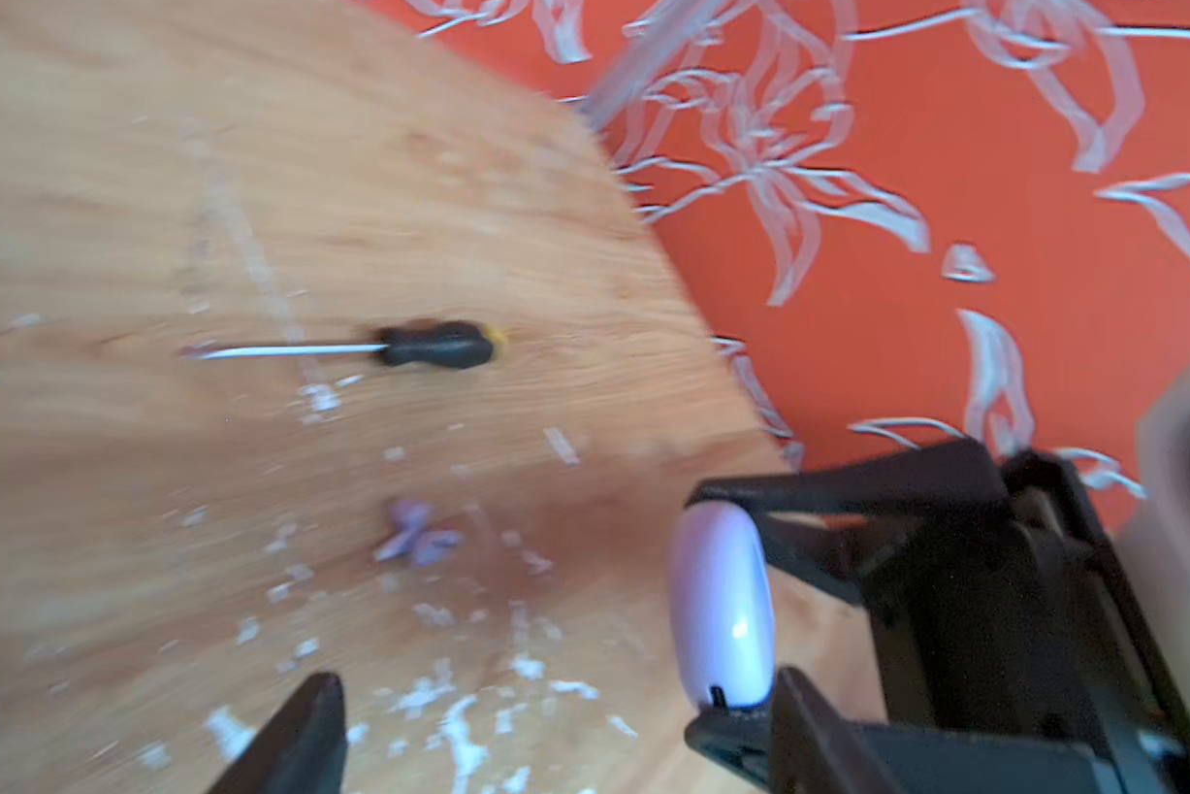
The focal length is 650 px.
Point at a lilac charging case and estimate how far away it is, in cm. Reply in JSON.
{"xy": [720, 568], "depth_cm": 15.3}
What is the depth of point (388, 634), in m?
0.280
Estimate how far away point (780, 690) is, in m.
0.093
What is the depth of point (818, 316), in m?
0.780
